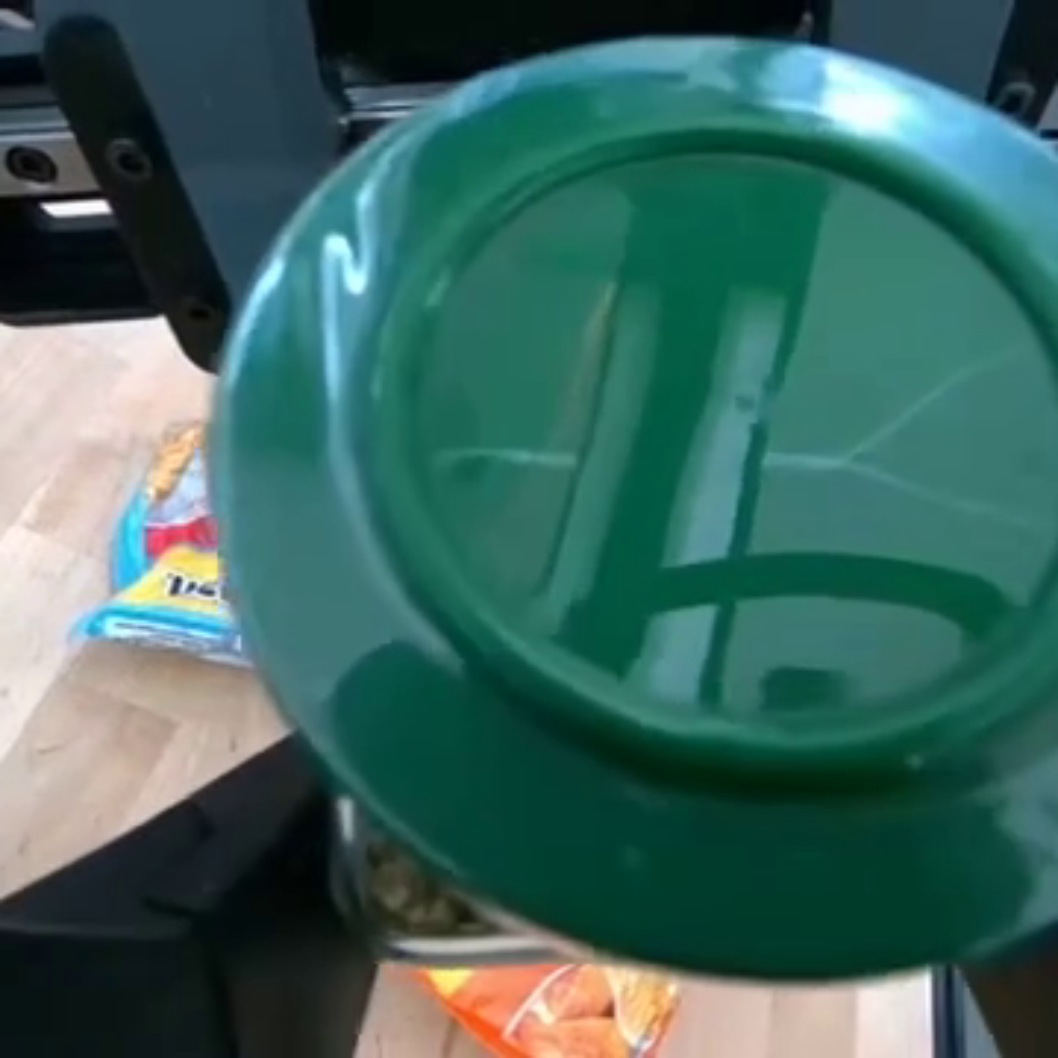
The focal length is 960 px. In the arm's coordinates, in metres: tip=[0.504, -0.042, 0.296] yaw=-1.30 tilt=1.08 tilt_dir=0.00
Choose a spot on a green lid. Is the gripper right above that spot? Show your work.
Green lid: at (753, 501)
Spot straight below the gripper: (642, 704)
Gap right in the picture ≈ -0.023 m (measured in the arm's xy plane; from this camera angle, the point appears right of the landing spot)
Gap up in the picture ≈ -0.016 m (measured in the arm's xy plane; from this camera angle, the point appears above the landing spot)
Picture right, in the arm's axes = (cos(yaw), sin(yaw)) = (cos(-1.30), sin(-1.30)) = (0.267, -0.964)
Picture up, in the arm's axes = (-sin(yaw), cos(yaw)) = (0.964, 0.267)
Move = gap right × picture right + gap up × picture up = -0.023 × (0.267, -0.964) + (-0.016) × (0.964, 0.267) = (-0.022, 0.018) m
New position = tip + move = (0.504, -0.042) + (-0.022, 0.018) = (0.482, -0.024) m
Length of the move = √((-0.022)² + 0.018²) = 0.028 m
Lined up (within 0.02 m)? 0.028 ≥ 0.02, so no
